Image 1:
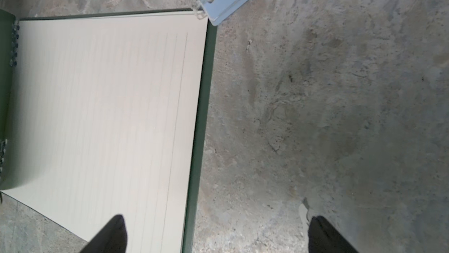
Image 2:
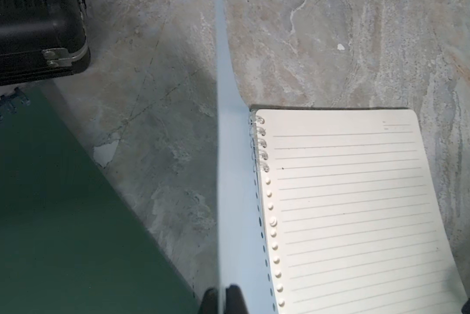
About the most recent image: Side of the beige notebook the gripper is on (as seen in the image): left
